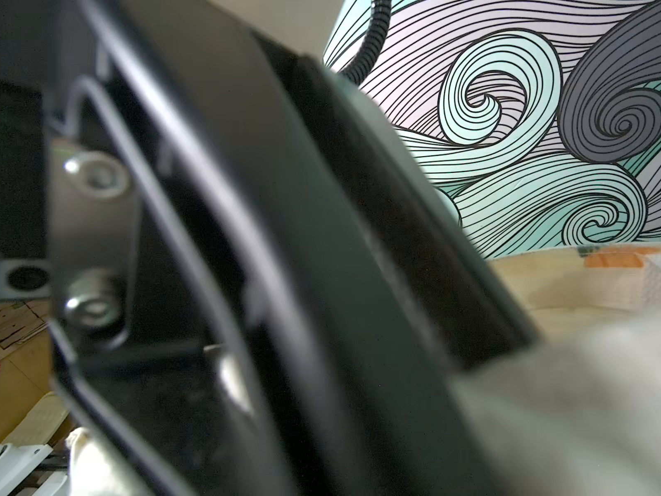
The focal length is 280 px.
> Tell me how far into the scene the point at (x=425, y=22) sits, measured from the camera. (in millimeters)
392 mm
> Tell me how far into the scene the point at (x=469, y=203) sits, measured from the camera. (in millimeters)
485 mm
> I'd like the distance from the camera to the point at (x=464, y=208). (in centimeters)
49.1 cm
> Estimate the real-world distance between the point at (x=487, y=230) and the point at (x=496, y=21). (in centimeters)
30.0 cm
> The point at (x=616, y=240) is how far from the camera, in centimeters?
43.9 cm
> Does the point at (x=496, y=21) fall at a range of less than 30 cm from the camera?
nope
